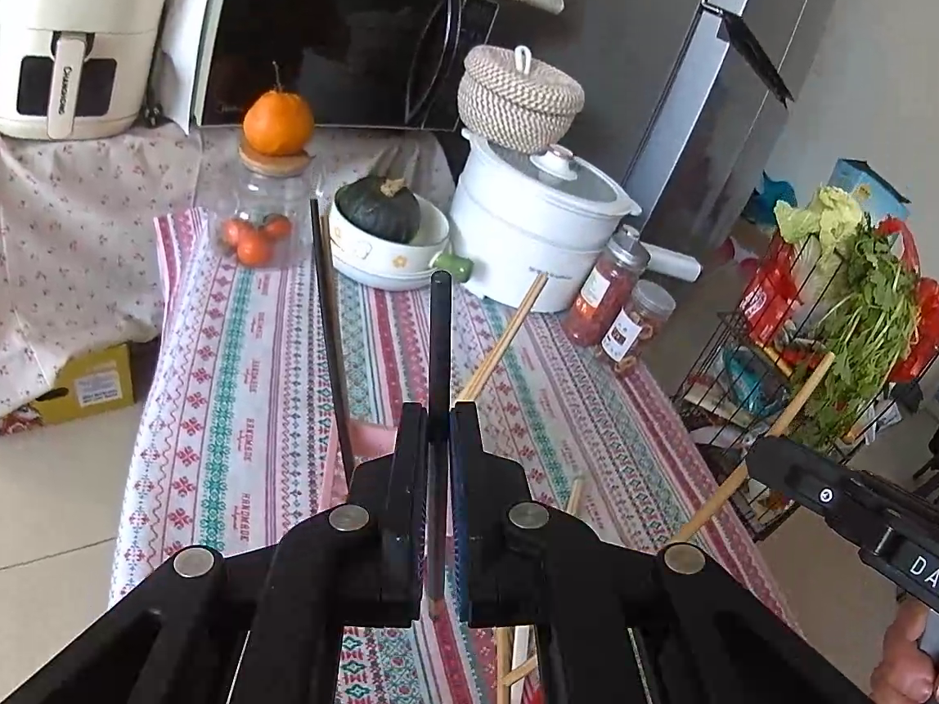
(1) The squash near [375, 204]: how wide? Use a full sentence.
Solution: The physical width of the squash near [375, 204] comes out to 10.3 centimeters.
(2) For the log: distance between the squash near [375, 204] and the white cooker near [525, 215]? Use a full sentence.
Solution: Measured point to point, the squash near [375, 204] and the white cooker near [525, 215] are 17.7 centimeters apart.
